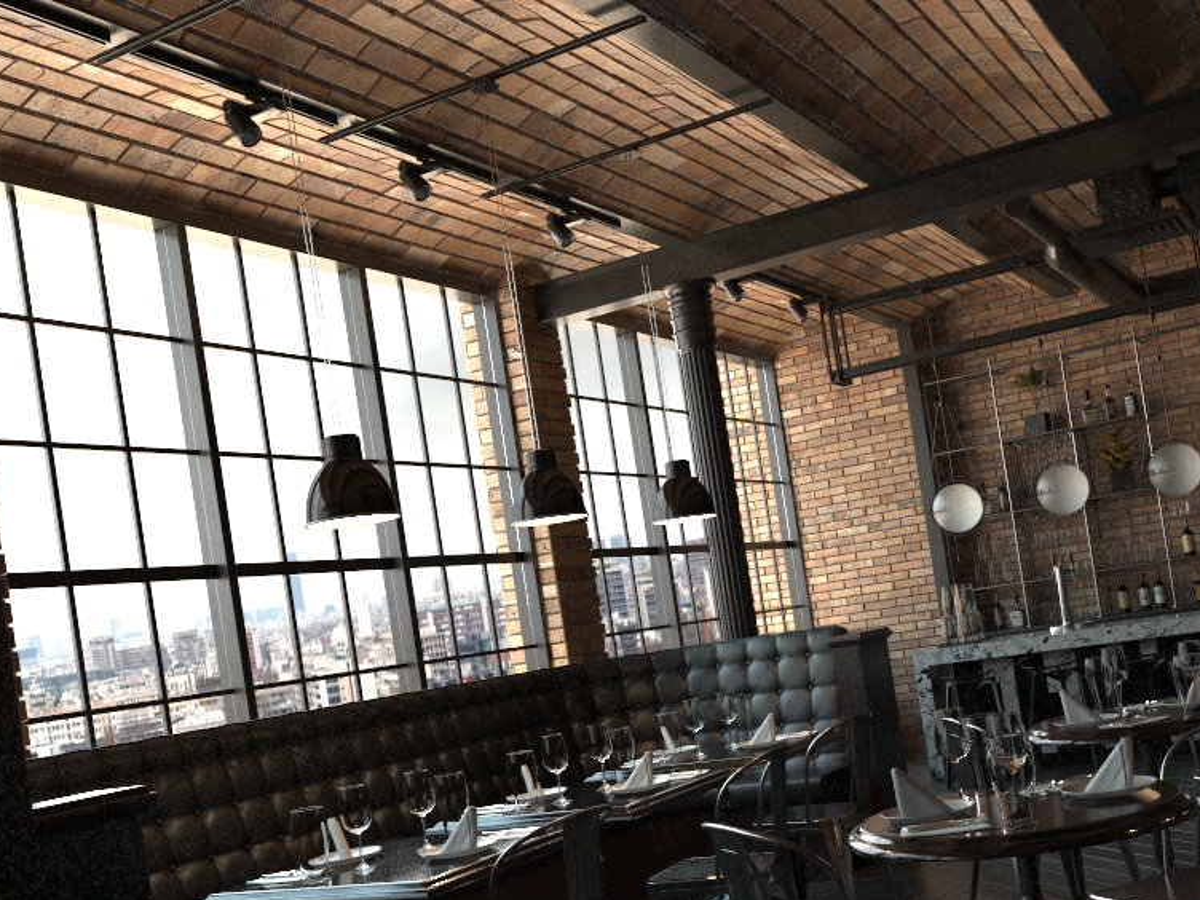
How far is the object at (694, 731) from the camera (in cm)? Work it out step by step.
Edge pixels: (688, 698), (700, 758)
True size ~ 26.4 cm
Size in pixels = sqrt((700 - 688)**2 + (758 - 698)**2) = 61 px
Focal length ~ 1420 px
Distance = focal length * true size / size in pixels = 1420 * 26.4 / 61 = 614.6 cm
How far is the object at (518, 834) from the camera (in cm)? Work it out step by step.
Edge pixels: (479, 839), (560, 828)
True size ~ 25.3 cm
Size in pixels = sqrt((560 - 479)**2 + (839 - 828)**2) = 82 px
Distance = focal length * true size / size in pixels = 1420 * 25.3 / 82 = 438.1 cm
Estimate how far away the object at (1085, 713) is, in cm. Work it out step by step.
Edge pixels: (1059, 691), (1115, 718)
True size ~ 22.0 cm
Size in pixels = sqrt((1115 - 1059)**2 + (718 - 691)**2) = 62 px
Distance = focal length * true size / size in pixels = 1420 * 22.0 / 62 = 503.9 cm
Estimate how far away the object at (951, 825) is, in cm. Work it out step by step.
Edge pixels: (900, 834), (991, 822)
True size ~ 21.6 cm
Size in pixels = sqrt((991 - 900)**2 + (834 - 822)**2) = 92 px
Distance = focal length * true size / size in pixels = 1420 * 21.6 / 92 = 333.4 cm
